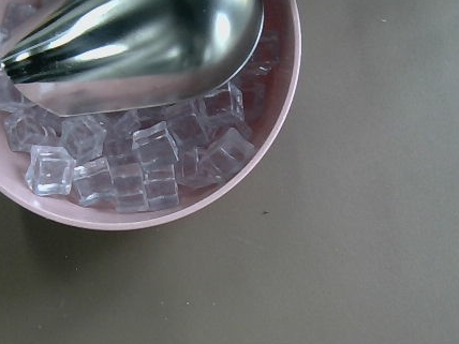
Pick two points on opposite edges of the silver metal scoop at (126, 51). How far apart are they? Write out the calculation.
Real size ~ 14.0 cm
Opposite edges: (4, 51), (252, 51)
Apparent size = 252 - 4 = 248 px
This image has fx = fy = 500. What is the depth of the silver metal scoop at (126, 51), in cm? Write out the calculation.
Distance from the camera = focal length * real size / apparent size = 500 * 14.0 / 248 = 28.2 cm
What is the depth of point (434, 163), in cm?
34.6
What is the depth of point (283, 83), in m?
0.272
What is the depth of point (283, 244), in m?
0.348
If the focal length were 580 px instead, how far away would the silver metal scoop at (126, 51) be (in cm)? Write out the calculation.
Distance from the camera = focal length * real size / apparent size = 580 * 14.0 / 248 = 32.7 cm
